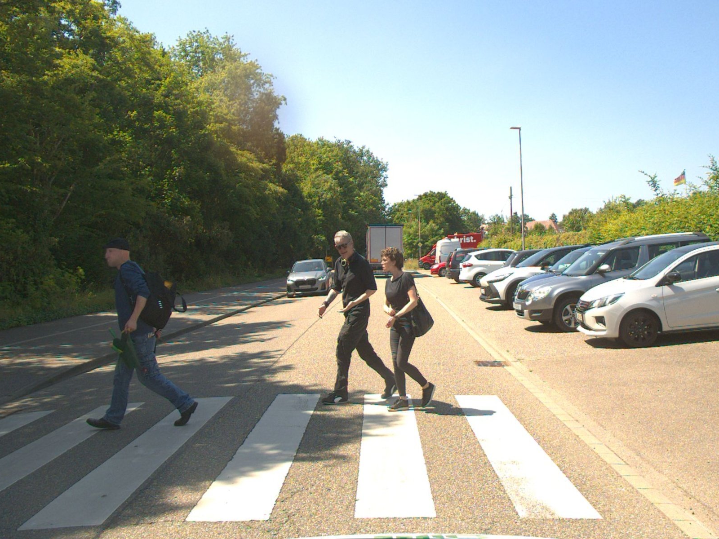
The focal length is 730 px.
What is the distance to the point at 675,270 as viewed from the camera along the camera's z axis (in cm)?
1130

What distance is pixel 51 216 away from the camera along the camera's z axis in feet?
85.6

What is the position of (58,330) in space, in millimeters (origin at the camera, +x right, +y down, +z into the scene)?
(-7126, 1373, 17539)

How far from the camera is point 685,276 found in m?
11.3

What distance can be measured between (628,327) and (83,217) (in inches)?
942

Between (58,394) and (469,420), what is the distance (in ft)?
18.9

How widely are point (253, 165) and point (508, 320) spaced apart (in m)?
33.7

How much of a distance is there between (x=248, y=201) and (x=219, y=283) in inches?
369

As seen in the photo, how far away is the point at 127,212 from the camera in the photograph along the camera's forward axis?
94.1 feet

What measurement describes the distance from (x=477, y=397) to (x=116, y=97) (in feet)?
83.5

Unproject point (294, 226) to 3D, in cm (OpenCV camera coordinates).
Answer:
(-595, -381, 6701)

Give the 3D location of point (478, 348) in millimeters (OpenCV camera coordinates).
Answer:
(2059, 1309, 12505)

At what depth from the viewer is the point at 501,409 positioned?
7446mm

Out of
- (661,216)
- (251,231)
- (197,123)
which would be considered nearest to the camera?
(661,216)

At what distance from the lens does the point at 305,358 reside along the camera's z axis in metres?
11.4

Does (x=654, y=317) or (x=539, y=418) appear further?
(x=654, y=317)

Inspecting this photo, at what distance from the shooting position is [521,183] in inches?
1664

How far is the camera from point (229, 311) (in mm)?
23209

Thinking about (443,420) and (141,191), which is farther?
(141,191)

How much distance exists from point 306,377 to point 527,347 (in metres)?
4.51

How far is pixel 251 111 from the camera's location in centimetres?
6212

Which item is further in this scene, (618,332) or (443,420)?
(618,332)

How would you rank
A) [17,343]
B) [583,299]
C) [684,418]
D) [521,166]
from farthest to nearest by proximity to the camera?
[521,166] → [17,343] → [583,299] → [684,418]
